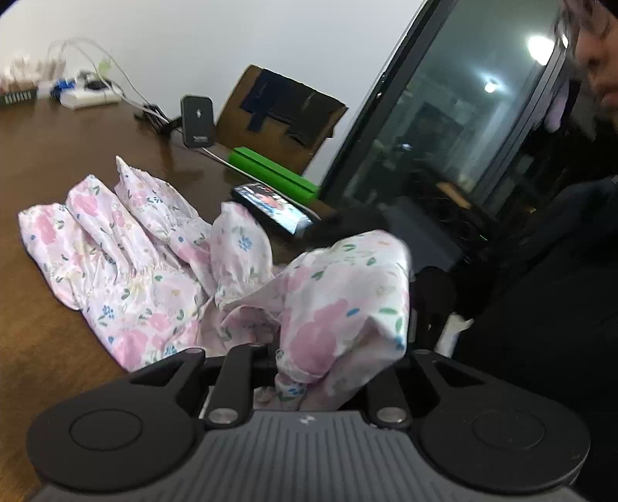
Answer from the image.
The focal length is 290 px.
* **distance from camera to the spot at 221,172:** 17 inches.
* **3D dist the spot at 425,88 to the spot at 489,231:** 46 inches.
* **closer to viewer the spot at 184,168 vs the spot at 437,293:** The spot at 437,293.
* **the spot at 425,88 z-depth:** 41 inches.
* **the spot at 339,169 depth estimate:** 49 inches.
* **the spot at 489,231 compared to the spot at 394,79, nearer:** The spot at 489,231.
